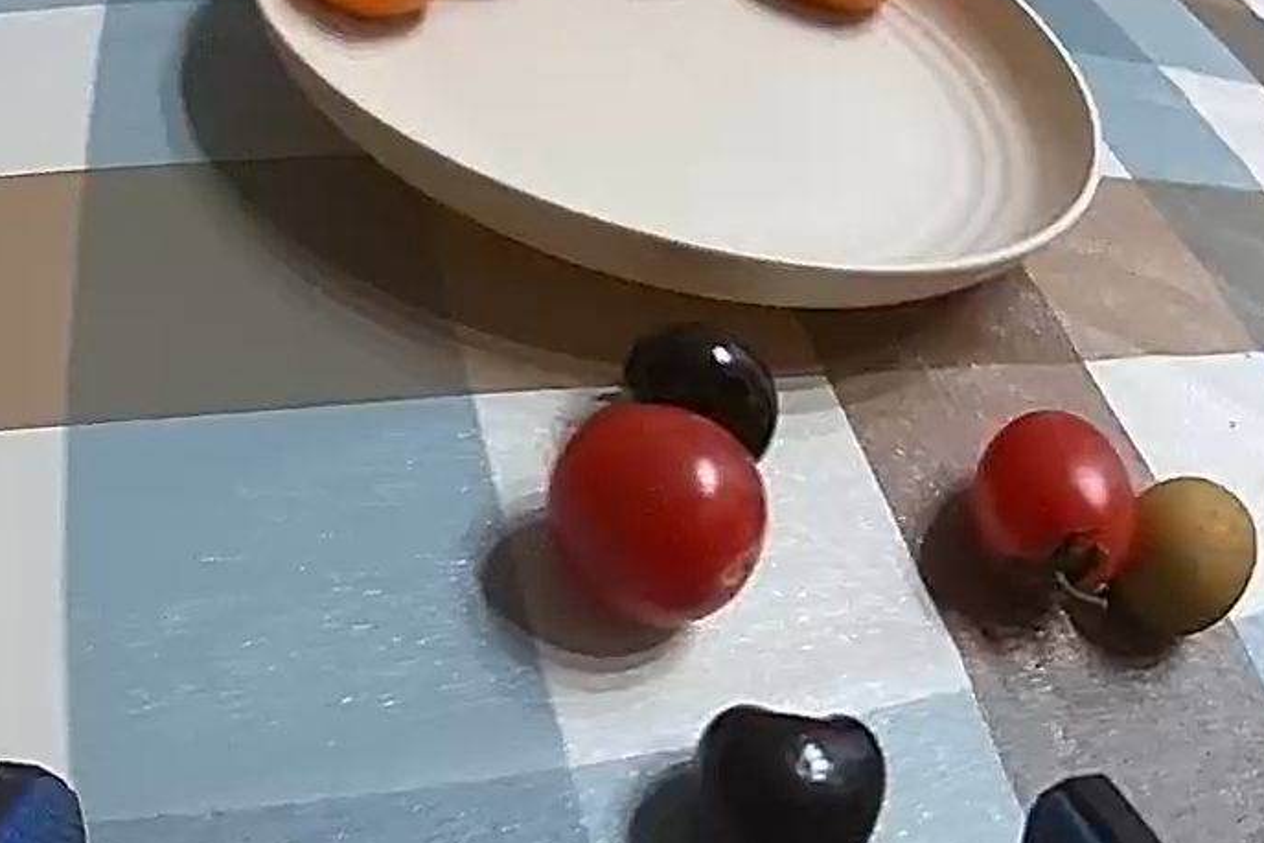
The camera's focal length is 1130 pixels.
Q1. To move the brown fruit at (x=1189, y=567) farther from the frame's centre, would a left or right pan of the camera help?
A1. Left

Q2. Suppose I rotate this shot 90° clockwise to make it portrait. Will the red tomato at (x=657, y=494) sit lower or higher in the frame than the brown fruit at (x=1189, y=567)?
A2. Higher

